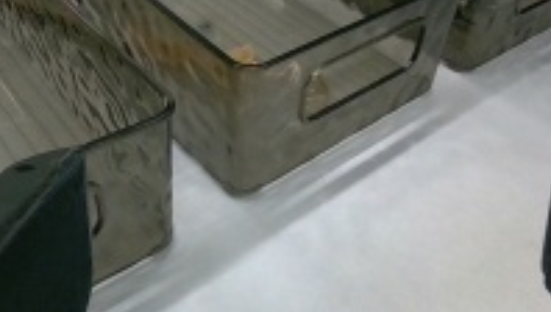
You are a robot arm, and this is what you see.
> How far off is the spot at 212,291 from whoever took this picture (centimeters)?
25.0
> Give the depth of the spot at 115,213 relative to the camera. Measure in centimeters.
22.4
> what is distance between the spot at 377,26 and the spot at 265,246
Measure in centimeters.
11.1
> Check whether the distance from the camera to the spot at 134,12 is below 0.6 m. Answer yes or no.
yes
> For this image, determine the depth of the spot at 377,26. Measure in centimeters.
27.2
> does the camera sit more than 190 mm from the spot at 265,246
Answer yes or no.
yes
